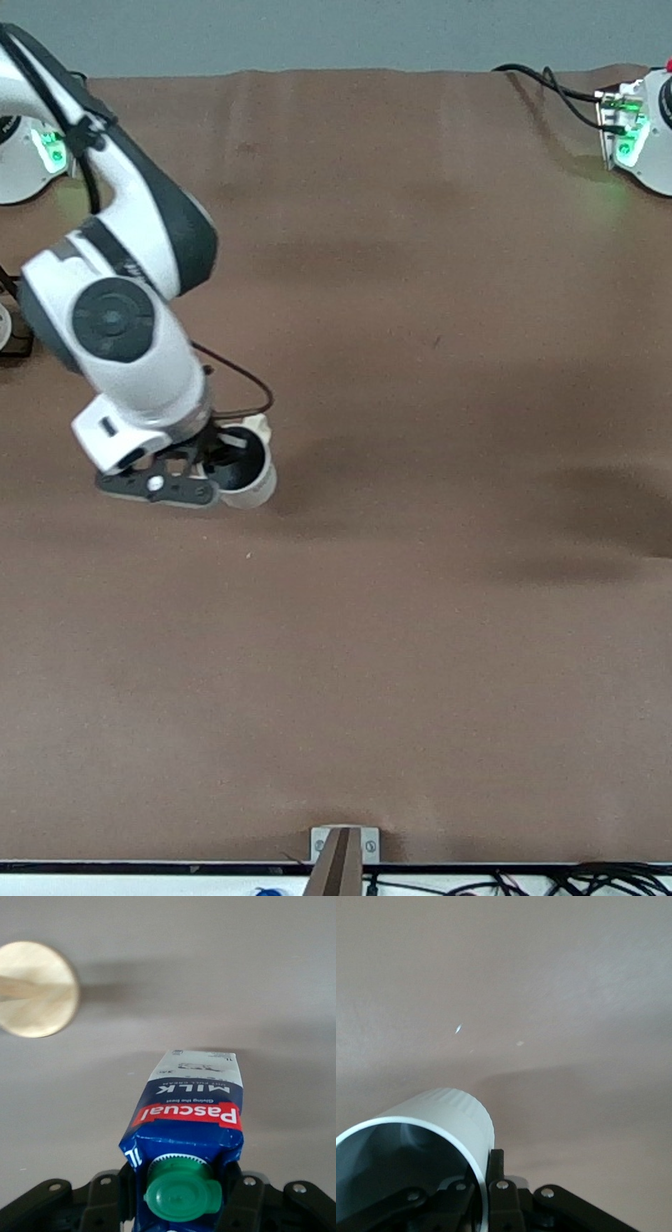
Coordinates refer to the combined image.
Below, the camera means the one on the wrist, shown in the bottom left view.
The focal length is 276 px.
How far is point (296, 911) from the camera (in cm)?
35.7
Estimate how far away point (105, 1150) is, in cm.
41.1
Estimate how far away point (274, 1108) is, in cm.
40.2
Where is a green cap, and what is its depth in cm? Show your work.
Pixel: (181, 1192)
Endpoints: (146, 1189), (221, 1189)
Span in the image = 221 - 146 = 75 px
Real span ≈ 3.4 cm
Depth = focal length · real span / span in the image = 276 · 3.4 / 75 = 12.5 cm
